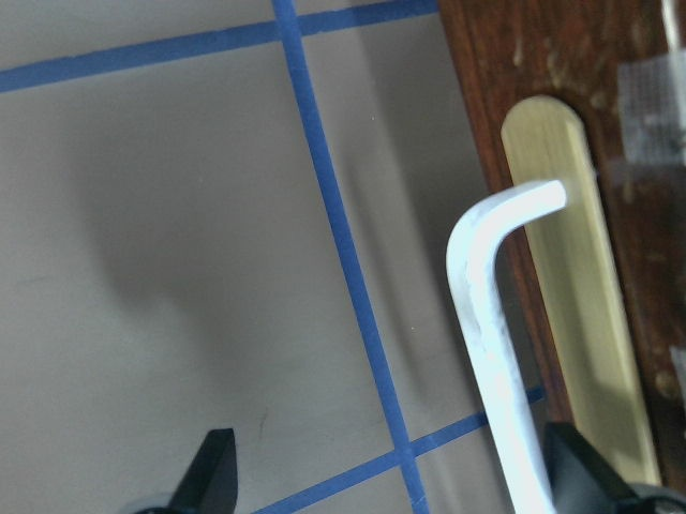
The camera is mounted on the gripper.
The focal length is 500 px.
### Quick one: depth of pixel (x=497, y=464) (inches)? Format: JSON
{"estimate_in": 12.2}

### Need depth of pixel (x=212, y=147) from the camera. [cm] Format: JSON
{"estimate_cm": 24.3}

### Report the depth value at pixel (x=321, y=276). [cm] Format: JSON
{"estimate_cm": 26.5}

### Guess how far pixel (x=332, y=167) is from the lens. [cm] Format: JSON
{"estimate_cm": 26.3}

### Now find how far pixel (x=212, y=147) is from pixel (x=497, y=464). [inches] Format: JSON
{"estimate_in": 9.9}

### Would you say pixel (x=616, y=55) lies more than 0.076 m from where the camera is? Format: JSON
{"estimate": true}

